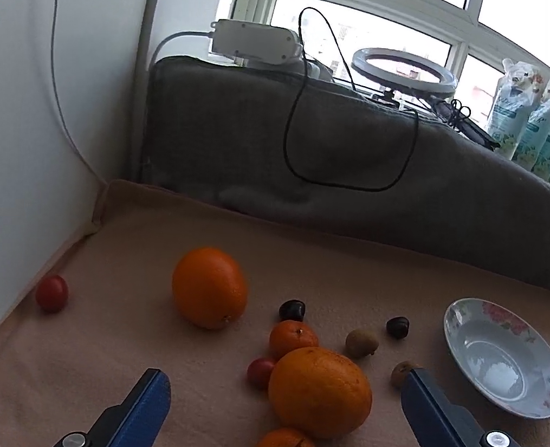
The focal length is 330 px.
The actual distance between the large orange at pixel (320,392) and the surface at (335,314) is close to 14.9 centimetres.
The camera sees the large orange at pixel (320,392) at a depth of 17.7 centimetres.
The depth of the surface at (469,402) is 23.8 centimetres.
